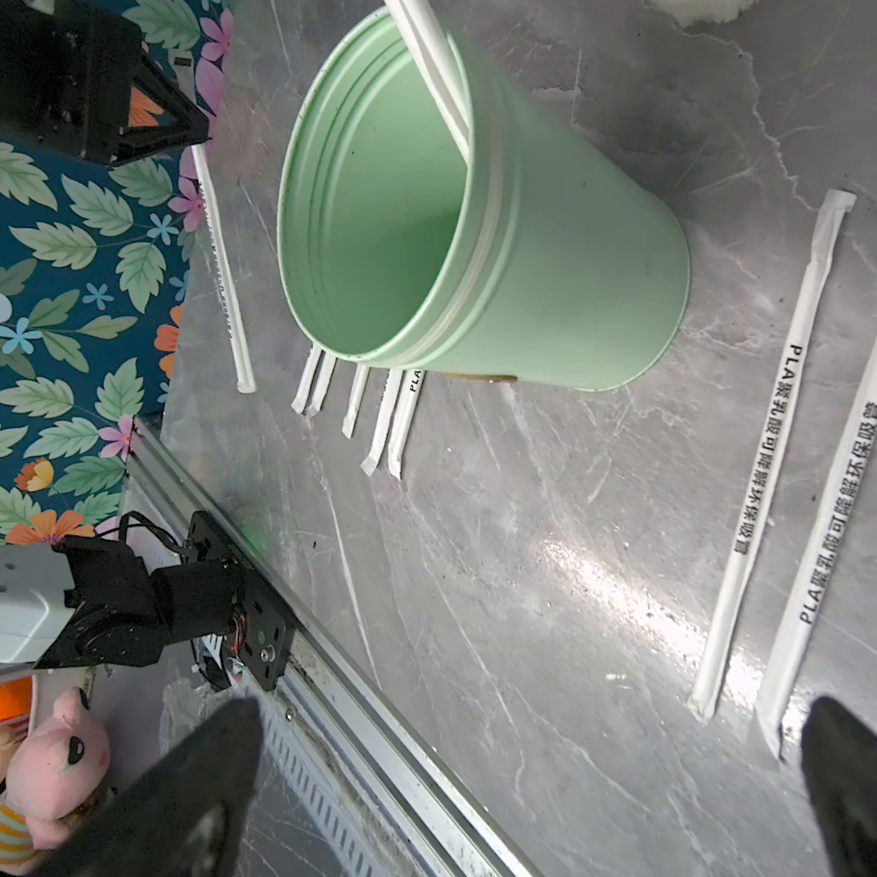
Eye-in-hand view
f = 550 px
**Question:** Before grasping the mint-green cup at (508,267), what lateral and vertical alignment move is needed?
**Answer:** 0.3 cm to the left / 5.1 cm up.

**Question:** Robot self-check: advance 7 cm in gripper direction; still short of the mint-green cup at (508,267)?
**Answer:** Yes.

